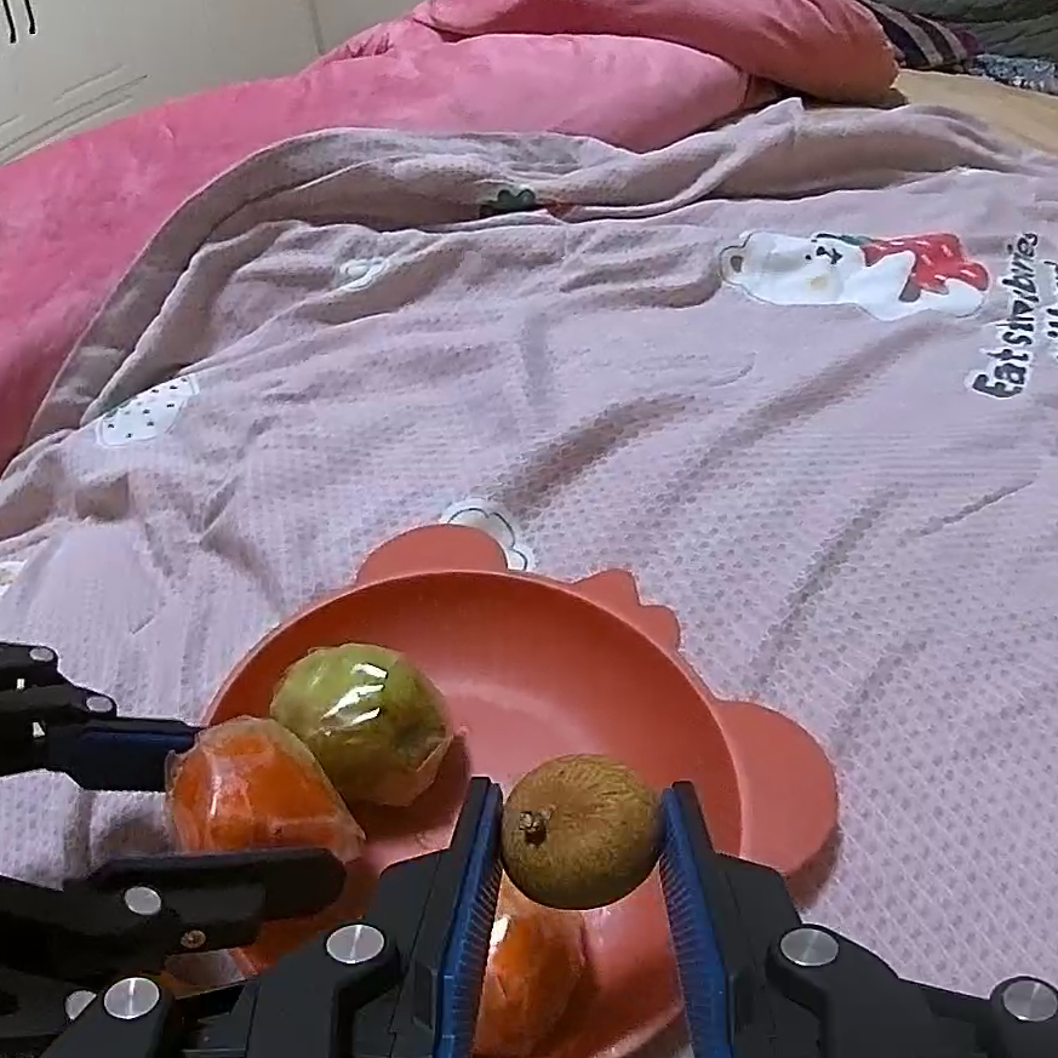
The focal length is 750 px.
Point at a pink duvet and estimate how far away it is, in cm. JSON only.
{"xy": [205, 146], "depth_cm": 37.6}
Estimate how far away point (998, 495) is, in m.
0.23
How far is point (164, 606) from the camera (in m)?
0.26
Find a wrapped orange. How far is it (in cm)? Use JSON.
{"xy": [529, 972], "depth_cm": 13.8}
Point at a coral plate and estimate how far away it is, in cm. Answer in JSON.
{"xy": [575, 647], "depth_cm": 20.5}
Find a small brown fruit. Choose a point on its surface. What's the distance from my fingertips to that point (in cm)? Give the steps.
Where the fingertips would meet: pixel (584, 826), depth ≈ 12.9 cm
Small brown fruit: pixel (581, 828), depth ≈ 10.7 cm
Forward = object depth - fingertip depth = 10.7 - 12.9 = -2.2 cm
Right of the fingertips ≈ -0.1 cm
Down from the fingertips ≈ -0.6 cm
Distance = sqrt(forward^2 + right^2 + down^2) = sqrt((-2.2)^2 + (-0.1)^2 + (-0.6)^2) = 2.3 cm
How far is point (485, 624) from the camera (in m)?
0.21
